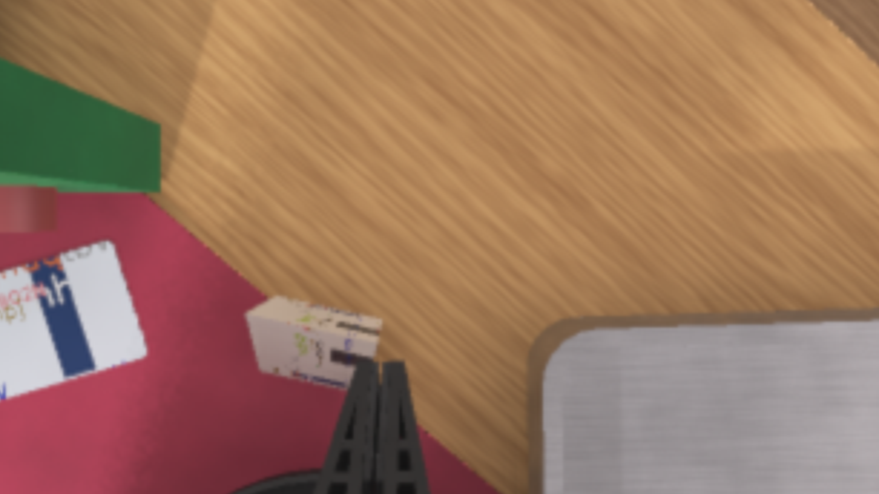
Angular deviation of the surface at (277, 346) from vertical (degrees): 29°
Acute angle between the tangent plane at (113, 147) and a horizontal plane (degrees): 90°
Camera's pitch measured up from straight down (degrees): 4°
